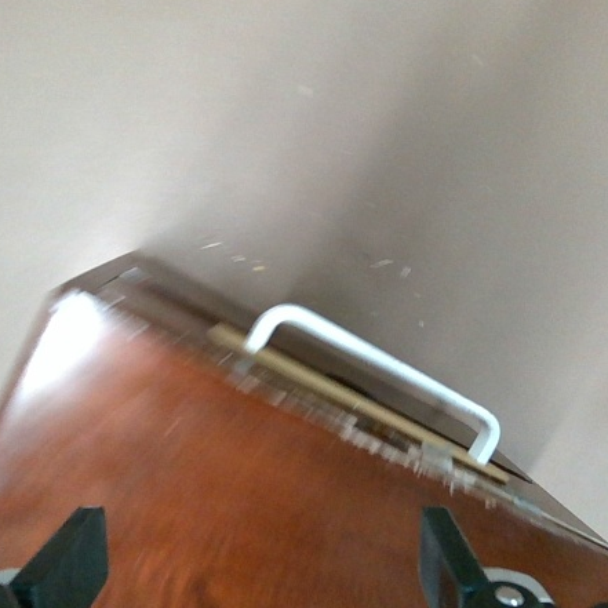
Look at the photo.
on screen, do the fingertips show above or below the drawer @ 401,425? below
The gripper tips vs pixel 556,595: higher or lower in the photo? higher
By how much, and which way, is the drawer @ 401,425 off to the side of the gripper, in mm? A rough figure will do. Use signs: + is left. -71
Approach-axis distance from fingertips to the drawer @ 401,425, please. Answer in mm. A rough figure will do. 141
